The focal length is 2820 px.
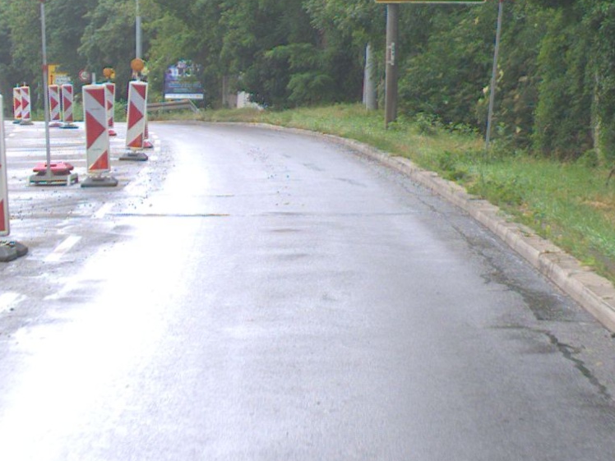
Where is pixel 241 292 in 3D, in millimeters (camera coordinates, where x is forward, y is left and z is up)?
(17846, 418, -394)

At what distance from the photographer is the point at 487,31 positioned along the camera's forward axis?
209 ft

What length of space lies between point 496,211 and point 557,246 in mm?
5893

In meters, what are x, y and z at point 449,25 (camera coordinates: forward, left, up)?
(67.42, -3.40, 4.88)

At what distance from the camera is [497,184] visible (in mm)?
29602

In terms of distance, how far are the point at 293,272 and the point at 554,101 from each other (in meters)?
33.7

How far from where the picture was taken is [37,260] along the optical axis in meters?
21.6

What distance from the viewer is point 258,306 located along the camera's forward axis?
16.8 m

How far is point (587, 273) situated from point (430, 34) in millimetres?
48580

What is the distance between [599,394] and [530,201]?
527 inches

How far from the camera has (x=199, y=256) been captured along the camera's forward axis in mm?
20867

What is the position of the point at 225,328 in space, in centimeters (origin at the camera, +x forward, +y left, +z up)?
(1550, 45, -53)

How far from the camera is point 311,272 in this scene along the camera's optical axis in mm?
19342

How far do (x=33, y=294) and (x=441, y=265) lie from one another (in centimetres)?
365

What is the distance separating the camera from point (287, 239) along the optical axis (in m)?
22.9

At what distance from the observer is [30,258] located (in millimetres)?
21572

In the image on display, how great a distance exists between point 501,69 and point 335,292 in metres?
45.6

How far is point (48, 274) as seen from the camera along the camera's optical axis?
19132mm
